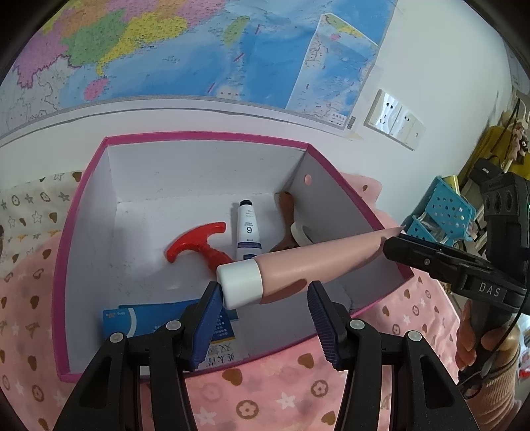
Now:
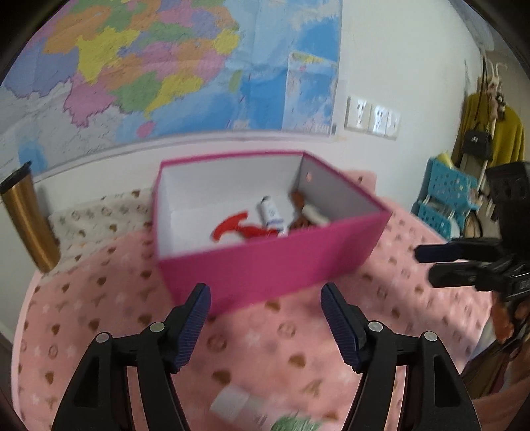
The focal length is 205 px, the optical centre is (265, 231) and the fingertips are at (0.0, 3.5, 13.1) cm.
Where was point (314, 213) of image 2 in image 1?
[305, 236]
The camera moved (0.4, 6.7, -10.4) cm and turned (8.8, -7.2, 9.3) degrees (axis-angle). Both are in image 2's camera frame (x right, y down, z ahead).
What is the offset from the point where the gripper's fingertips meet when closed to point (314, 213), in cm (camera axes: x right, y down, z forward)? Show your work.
Match in image 1: (305, 236)
Lens distortion: small
Corrected for the turn = (305, 236) rotated by (-8.8, 7.2, -9.3) degrees = (336, 259)
Parallax in y = 259 - 213 = 46 px
Pixels from centre = 259 - 231 = 28 px
Depth = (focal length * move down - pixels from centre * move ahead) / parallax = (205 * 6.7 - 28 * (-10.4)) / 46 = (1373.5 - (-291.2)) / 46 = 1664.7 / 46 = 36.2 cm
Right of the camera ~ 8.8 cm
Down from the camera ~ -3.3 cm
Offset = (right, down, depth) - fingertips = (8.8, -3.3, 36.2) - (0.0, 3.5, 13.1) = (8.8, -6.8, 23.1) cm
Between the fingers? no
